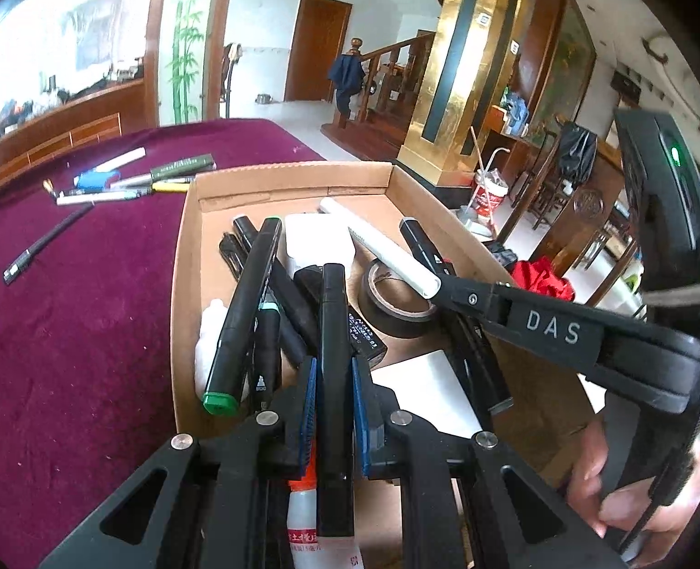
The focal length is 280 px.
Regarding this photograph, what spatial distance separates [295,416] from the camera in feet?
0.260

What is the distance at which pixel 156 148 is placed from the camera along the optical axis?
332 mm

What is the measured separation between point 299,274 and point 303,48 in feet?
16.192

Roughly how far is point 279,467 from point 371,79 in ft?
10.985

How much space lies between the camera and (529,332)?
0.075 meters

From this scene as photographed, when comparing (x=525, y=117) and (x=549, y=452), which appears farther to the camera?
(x=525, y=117)

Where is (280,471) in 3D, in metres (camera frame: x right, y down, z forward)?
(-0.018, 0.051, 0.063)

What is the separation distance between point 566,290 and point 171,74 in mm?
1570

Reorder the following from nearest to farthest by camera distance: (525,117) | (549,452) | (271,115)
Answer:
(549,452) → (525,117) → (271,115)

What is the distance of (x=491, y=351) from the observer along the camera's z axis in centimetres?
13.8

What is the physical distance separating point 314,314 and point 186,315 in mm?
72

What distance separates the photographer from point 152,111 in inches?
27.49

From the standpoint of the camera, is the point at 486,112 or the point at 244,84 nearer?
the point at 486,112

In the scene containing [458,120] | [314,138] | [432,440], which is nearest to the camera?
[432,440]

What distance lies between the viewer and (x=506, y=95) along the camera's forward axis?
5.063 ft

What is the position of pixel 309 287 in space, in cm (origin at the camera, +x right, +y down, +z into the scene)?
(-2.4, 0.1, 16.4)

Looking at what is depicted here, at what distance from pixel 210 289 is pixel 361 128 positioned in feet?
10.130

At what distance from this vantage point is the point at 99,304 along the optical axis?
144 mm

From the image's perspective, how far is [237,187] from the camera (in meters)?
0.233

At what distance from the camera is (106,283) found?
0.158 meters

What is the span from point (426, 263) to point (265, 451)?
0.145 m

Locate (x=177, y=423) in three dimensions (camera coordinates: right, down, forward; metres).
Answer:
(-0.066, 0.054, 0.085)
